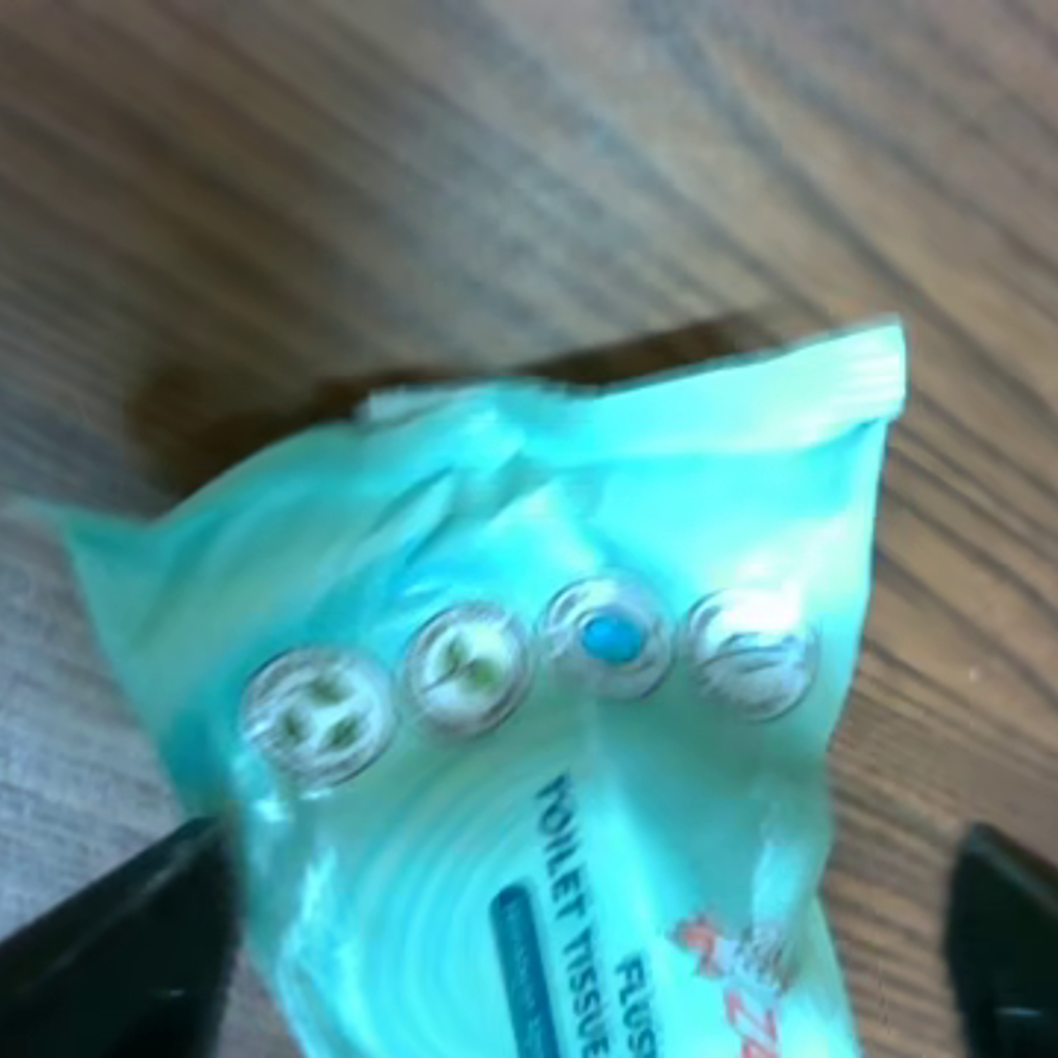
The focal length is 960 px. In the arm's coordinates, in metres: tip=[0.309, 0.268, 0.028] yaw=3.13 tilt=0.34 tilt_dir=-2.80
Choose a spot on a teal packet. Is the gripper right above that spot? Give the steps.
Teal packet: at (480, 636)
Going straight down, the gripper lands at: (583, 875)
Error right in the picture ≈ -0.007 m
Error up in the picture ≈ 0.024 m
Picture right, in the arm's axes = (cos(yaw), sin(yaw)) = (cos(3.13), sin(3.13)) = (-1.000, 0.012)
Picture up, in the arm's axes = (-sin(yaw), cos(yaw)) = (-0.012, -1.000)
Move = error right × picture right + error up × picture up = -0.007 × (-1.000, 0.012) + 0.024 × (-0.012, -1.000) = (0.007, -0.024) m
Target = tip + move = (0.309, 0.268) + (0.007, -0.024) = (0.316, 0.244) m
Distance to move = √(0.007² + (-0.024)²) = 0.025 m
Lined up (within 0.02 m)? 0.025 ≥ 0.02, so no
